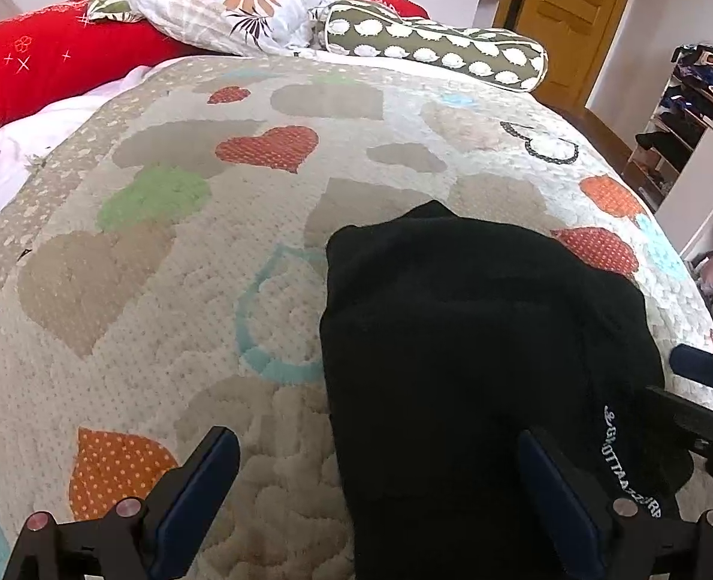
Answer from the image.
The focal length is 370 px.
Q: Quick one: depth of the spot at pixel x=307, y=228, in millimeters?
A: Approximately 237 mm.
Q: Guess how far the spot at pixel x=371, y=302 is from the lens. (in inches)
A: It's about 6.2 in away.
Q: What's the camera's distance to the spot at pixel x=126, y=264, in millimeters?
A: About 203 mm from the camera.
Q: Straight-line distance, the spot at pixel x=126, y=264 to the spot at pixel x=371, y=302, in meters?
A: Roughly 0.161 m.
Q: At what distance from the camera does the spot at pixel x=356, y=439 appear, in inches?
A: Maybe 5.0 in.
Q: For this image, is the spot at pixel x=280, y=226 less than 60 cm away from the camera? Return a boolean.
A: true
